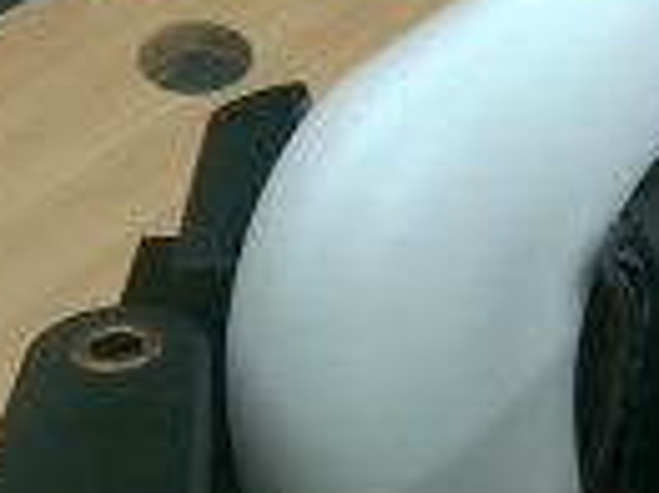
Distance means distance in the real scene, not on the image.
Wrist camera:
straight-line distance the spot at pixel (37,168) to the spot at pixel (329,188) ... 0.36 m.
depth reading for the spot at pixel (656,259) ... 0.08 m.
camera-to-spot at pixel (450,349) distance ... 0.08 m.
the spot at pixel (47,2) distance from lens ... 0.50 m.
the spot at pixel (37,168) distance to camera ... 0.43 m.
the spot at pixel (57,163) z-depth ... 0.43 m.
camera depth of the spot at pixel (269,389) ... 0.08 m.
